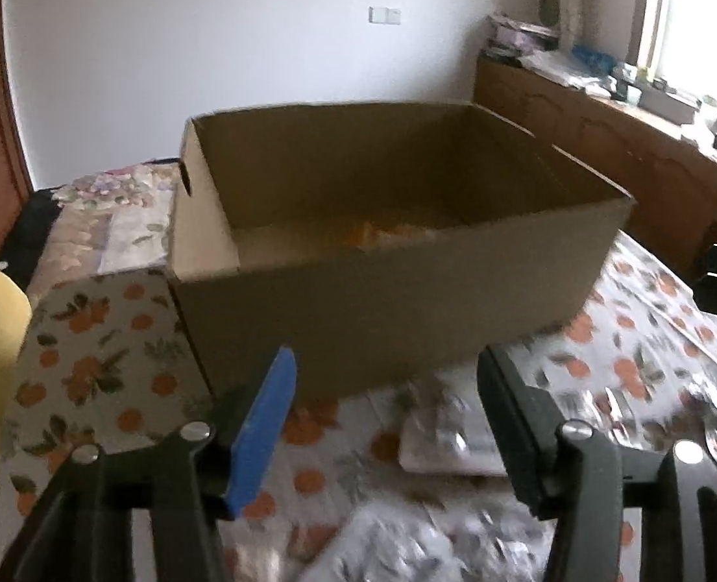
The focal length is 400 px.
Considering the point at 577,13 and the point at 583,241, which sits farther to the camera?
the point at 577,13

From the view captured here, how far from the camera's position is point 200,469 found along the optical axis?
0.239ft

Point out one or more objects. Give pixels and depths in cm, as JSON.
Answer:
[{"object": "bed", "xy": [92, 359], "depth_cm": 26.2}, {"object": "brown cardboard box", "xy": [391, 300], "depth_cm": 20.4}]

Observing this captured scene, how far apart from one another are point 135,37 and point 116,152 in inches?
23.19

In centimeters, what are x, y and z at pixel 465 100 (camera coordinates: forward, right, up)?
(208.5, 62.0, 110.8)

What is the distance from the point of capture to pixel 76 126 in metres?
1.492

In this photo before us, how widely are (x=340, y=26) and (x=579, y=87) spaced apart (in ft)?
3.831

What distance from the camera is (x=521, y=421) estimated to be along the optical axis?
0.082 metres

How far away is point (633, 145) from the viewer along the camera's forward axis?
1.181m

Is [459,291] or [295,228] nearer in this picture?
[459,291]

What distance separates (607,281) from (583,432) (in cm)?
36.2

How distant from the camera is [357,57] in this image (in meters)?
1.765

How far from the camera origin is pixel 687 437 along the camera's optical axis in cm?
21.6

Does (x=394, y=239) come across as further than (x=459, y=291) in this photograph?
Yes

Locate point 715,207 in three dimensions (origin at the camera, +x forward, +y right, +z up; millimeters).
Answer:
(914, 1193, 246)

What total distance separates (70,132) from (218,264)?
197.2 cm

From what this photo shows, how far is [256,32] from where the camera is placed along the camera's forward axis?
1.535 meters

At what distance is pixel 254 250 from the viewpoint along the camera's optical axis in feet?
1.234
